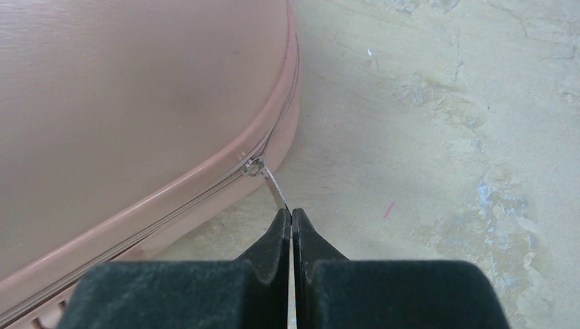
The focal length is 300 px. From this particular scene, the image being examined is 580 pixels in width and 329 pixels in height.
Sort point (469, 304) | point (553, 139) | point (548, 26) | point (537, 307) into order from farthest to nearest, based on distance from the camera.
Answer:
point (548, 26), point (553, 139), point (537, 307), point (469, 304)

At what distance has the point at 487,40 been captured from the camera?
301 mm

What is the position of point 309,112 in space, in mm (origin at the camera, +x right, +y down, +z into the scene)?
(13, -54, 288)

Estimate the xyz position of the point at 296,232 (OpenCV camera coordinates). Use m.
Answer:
(0.000, 0.023, 0.108)

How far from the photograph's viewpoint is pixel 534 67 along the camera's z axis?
0.951ft

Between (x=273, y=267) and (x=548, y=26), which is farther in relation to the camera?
(x=548, y=26)

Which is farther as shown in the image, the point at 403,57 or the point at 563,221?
the point at 403,57

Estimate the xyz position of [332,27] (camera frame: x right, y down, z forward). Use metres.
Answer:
(0.039, -0.151, 0.316)

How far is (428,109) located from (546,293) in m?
0.179

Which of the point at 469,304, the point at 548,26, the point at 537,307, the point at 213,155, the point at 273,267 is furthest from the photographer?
the point at 548,26

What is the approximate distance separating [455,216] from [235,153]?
0.677 ft

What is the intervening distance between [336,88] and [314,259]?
0.238 m

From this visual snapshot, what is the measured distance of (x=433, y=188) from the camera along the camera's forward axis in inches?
10.30

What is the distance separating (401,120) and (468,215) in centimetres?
10.2

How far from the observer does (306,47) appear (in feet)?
1.017

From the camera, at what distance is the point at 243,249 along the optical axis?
0.838 ft

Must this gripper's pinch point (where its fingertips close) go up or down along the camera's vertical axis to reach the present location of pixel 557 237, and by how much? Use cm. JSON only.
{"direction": "down", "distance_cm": 3.1}

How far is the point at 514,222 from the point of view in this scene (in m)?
0.250

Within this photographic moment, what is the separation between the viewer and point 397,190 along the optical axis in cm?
26.3

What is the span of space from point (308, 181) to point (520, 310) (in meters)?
0.197

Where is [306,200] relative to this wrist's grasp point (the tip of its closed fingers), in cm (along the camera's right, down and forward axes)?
(1.2, 0.2, 11.6)

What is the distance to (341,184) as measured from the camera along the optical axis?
267 millimetres

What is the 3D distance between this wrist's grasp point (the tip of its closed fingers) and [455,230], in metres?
0.174

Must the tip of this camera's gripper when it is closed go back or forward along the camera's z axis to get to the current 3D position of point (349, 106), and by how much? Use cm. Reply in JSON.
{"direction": "forward", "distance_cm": 14.0}

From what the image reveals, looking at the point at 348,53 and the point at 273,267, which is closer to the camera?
the point at 273,267

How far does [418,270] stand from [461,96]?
30.2 cm

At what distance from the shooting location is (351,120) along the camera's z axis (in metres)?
0.284
